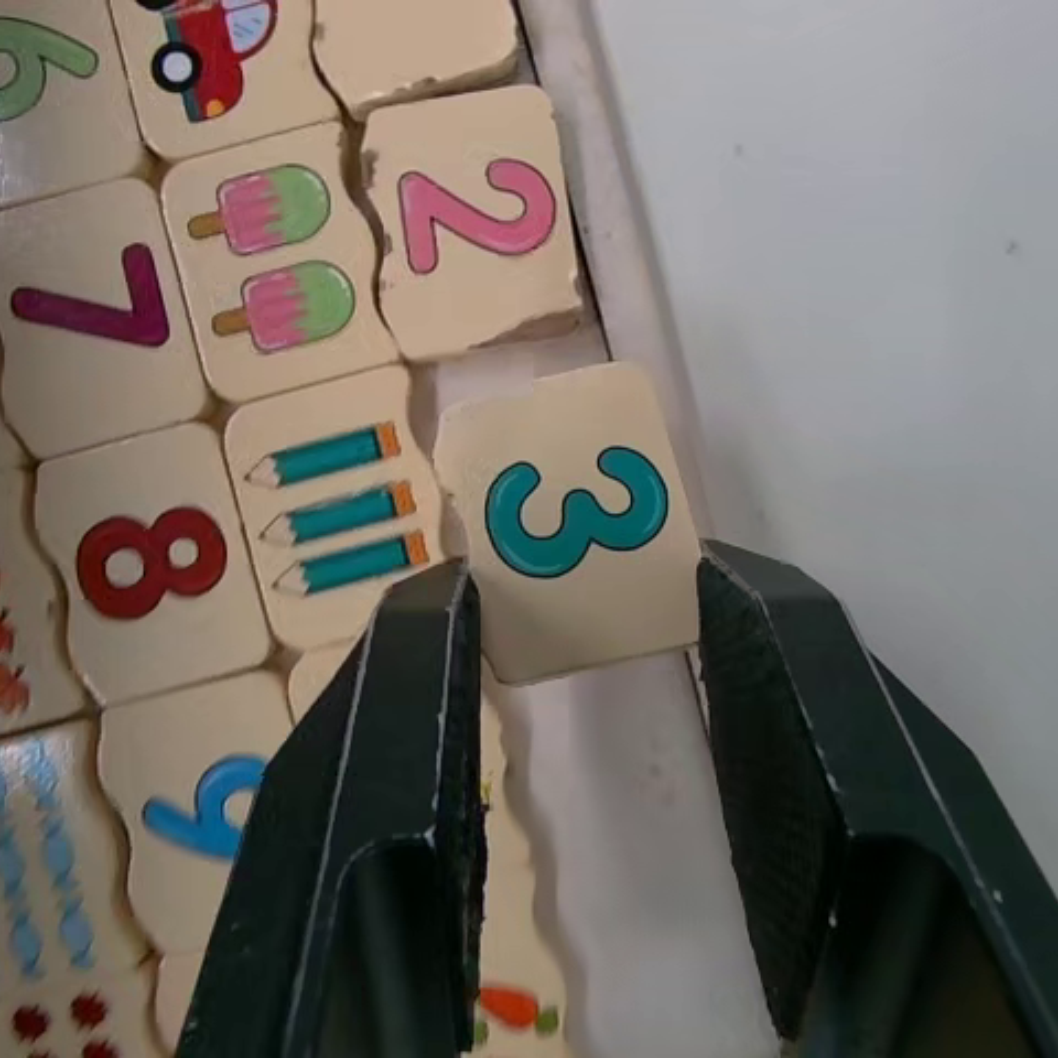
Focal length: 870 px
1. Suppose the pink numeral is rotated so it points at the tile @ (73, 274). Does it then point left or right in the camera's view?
left
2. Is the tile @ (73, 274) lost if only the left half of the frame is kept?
no
